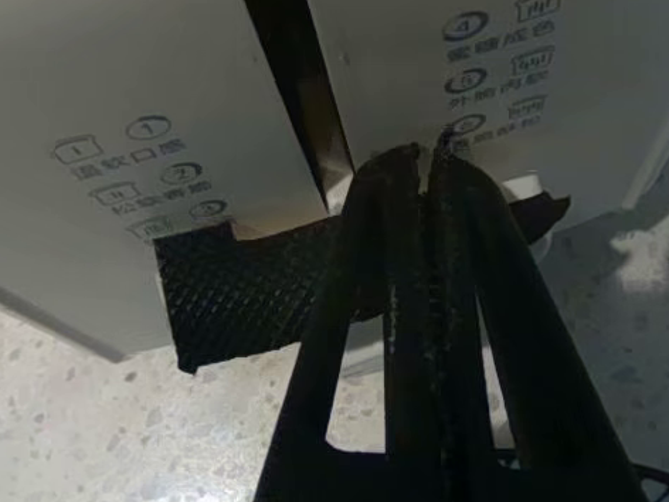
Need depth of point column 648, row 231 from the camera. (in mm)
218 millimeters

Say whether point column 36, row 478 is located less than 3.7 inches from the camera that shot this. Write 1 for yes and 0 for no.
0

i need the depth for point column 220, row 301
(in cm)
14.4 centimeters

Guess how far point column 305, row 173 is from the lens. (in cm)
12.7 centimeters

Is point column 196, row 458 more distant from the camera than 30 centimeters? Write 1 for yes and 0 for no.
0

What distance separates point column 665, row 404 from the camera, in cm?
20.8 centimeters

